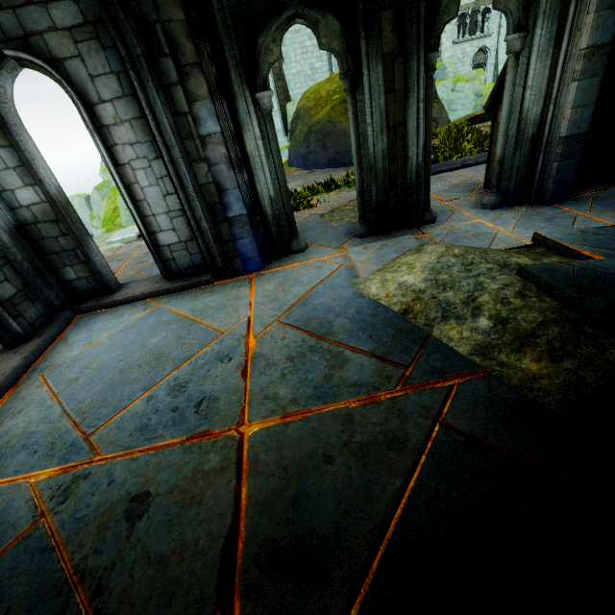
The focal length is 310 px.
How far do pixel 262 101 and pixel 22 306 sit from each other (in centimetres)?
411

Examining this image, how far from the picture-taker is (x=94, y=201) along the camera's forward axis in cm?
2888

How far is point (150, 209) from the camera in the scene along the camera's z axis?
4.19m

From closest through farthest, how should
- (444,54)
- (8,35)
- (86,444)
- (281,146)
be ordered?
(86,444)
(8,35)
(281,146)
(444,54)

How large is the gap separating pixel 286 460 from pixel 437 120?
29635 mm

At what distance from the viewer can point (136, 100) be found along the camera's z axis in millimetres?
3551

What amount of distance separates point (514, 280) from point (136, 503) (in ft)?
11.4

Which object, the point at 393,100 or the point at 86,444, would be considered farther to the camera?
the point at 393,100

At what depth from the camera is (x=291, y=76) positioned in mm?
23188

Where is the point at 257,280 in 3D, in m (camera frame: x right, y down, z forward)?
(-0.74, -0.40, 4.52)

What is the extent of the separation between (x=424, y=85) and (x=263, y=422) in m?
4.62

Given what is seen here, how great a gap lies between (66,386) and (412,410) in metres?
3.50

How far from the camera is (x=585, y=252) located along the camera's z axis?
128 inches

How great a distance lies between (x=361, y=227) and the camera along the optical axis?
16.4ft

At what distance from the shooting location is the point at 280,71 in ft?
73.5

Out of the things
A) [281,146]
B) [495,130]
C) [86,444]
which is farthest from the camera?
[281,146]

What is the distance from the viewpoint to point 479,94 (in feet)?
76.0

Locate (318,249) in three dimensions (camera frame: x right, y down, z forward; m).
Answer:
(0.18, -0.95, 5.02)

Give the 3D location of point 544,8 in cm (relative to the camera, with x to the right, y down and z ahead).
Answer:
(286, -361, 371)

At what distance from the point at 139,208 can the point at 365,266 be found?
3168mm

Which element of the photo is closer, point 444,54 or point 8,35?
point 8,35

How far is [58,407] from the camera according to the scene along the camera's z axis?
9.96 feet

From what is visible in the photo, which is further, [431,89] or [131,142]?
[431,89]
